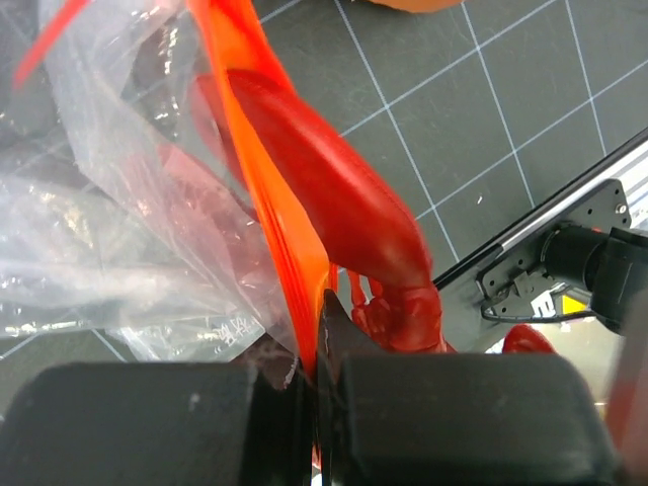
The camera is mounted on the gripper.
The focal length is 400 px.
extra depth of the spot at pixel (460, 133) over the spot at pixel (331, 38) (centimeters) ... 5.6
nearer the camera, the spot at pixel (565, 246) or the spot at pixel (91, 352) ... spot at pixel (91, 352)
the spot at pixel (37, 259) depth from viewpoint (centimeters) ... 29.4
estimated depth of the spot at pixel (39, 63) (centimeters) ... 26.6
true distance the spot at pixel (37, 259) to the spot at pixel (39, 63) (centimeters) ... 13.9
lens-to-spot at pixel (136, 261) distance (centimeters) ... 30.5
